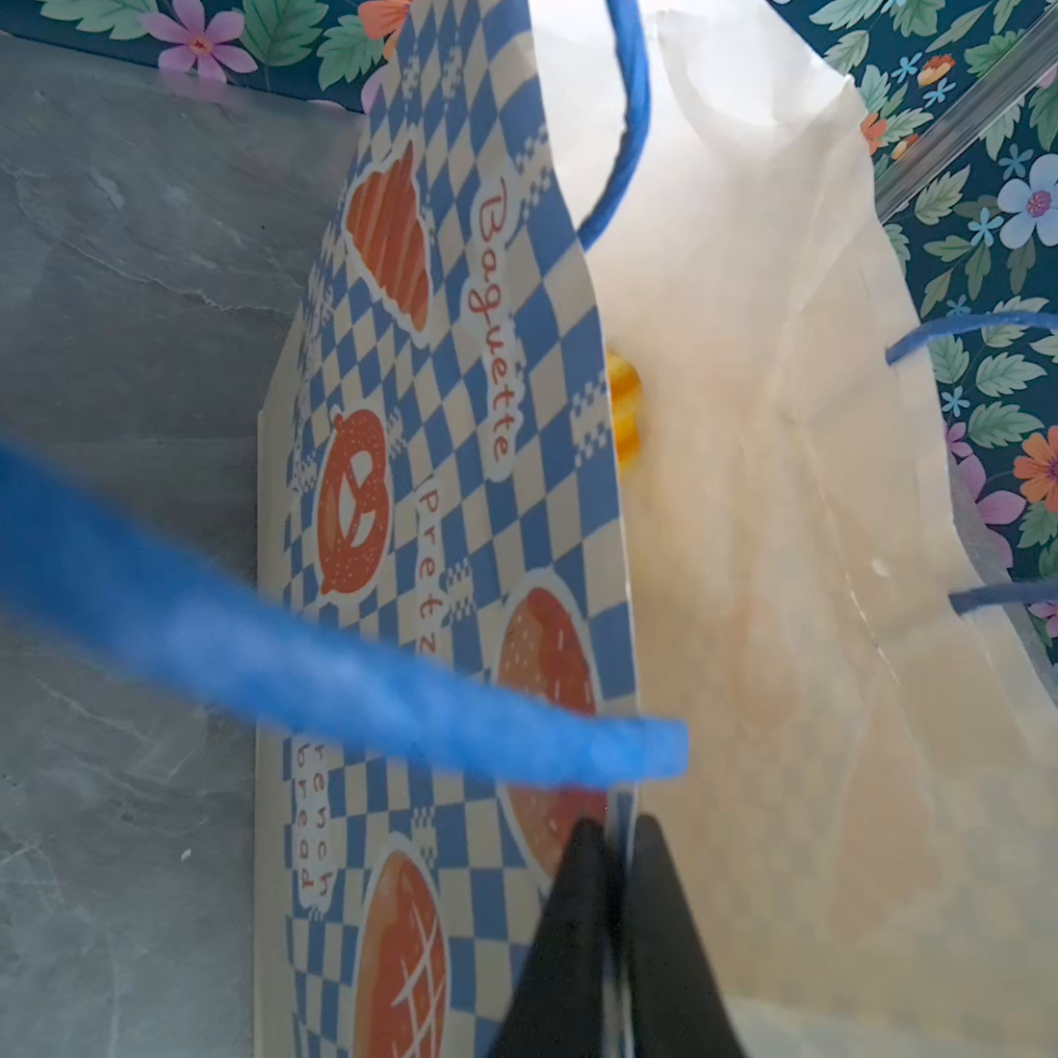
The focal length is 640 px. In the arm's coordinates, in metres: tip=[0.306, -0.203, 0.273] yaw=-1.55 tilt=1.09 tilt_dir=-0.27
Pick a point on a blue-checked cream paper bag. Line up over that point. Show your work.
Blue-checked cream paper bag: pixel (403, 891)
Going straight down, the gripper lands at: (619, 856)
Offset right in the picture ≈ -0.013 m
Offset up in the picture ≈ -0.003 m
Picture right, in the arm's axes = (cos(yaw), sin(yaw)) = (cos(-1.55), sin(-1.55)) = (0.021, -1.000)
Picture up, in the arm's axes = (-sin(yaw), cos(yaw)) = (1.000, 0.021)
Move = offset right × picture right + offset up × picture up = -0.013 × (0.021, -1.000) + (-0.003) × (1.000, 0.021) = (-0.003, 0.013) m
New position = tip + move = (0.306, -0.203) + (-0.003, 0.013) = (0.303, -0.190) m
Distance to move = √((-0.003)² + 0.013²) = 0.013 m
Already lined up (within 0.02 m)? 0.013 < 0.02, so yes
